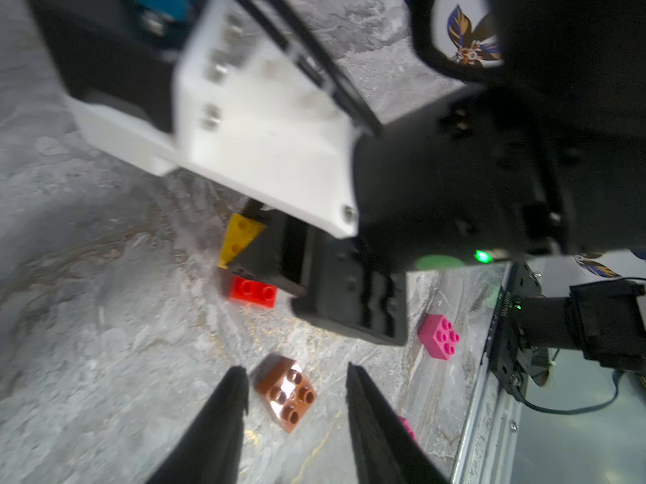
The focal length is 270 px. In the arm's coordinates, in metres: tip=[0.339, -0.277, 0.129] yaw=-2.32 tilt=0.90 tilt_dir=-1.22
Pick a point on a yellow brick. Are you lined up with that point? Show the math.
Yellow brick: pixel (235, 243)
Where the gripper would land, going straight down: (217, 351)
Gap right in the image: about -0.003 m
Gap up in the image: about 0.064 m
Image right, in the arm's axes = (cos(yaw), sin(yaw)) = (cos(-2.32), sin(-2.32)) = (-0.681, -0.732)
Image up, in the arm's axes = (-sin(yaw), cos(yaw)) = (0.732, -0.681)
Move = gap right * image right + gap up * image up = -0.003 * (-0.681, -0.732) + 0.064 * (0.732, -0.681) = (0.049, -0.041) m
Goal = tip + move = (0.339, -0.277) + (0.049, -0.041) = (0.388, -0.318) m
Distance to move = sqrt(0.049^2 + (-0.041)^2) = 0.064 m
Lined up (within 0.02 m)? 0.064 >= 0.02, so no
